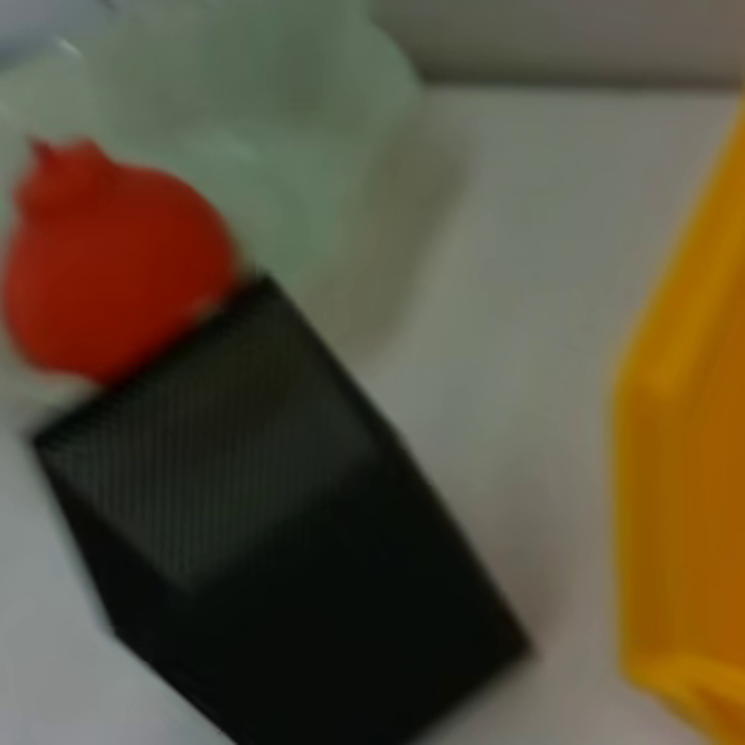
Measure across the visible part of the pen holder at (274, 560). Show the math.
Actual size ≈ 11.9 cm
Edge pixels: (138, 368), (407, 744)
Apparent size = √((407 − 138)² + (744 − 368)²) = 462 px
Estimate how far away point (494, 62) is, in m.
0.52
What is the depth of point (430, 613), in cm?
31.9
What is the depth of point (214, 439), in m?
0.35
